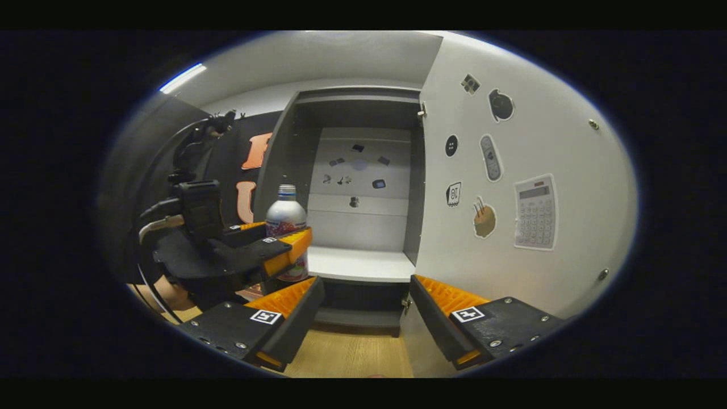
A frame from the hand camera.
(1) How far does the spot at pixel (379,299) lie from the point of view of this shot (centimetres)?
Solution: Roughly 51.7 cm.
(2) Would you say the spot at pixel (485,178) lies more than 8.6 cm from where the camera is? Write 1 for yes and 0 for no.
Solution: 1
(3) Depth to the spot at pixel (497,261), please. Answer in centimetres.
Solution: Roughly 10.5 cm.
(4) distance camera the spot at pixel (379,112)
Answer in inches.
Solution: Roughly 17.8 in.
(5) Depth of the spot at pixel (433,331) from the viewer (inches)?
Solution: Roughly 3.1 in.
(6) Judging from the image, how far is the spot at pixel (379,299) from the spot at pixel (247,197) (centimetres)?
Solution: Roughly 74.6 cm.
